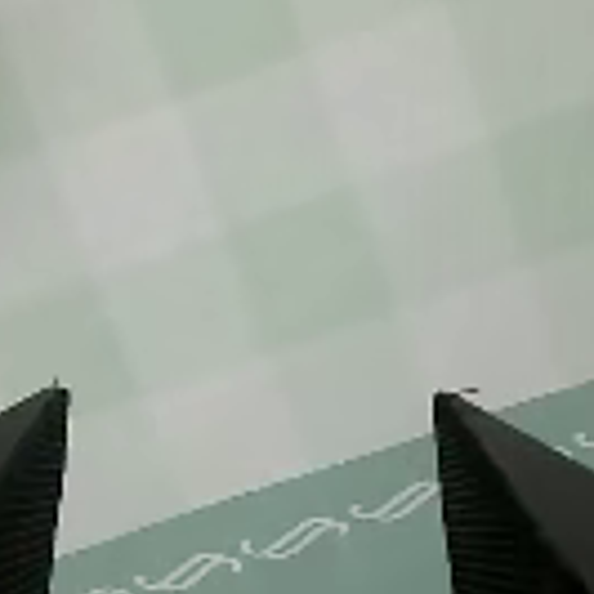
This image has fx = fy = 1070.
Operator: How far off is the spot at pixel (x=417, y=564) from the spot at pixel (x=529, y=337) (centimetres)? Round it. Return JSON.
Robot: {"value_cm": 8}
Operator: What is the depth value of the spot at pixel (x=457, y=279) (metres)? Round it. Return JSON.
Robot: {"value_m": 0.30}
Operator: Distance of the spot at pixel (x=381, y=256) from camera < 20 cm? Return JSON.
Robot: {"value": false}
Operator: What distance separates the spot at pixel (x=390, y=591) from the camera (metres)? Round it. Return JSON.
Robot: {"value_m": 0.32}
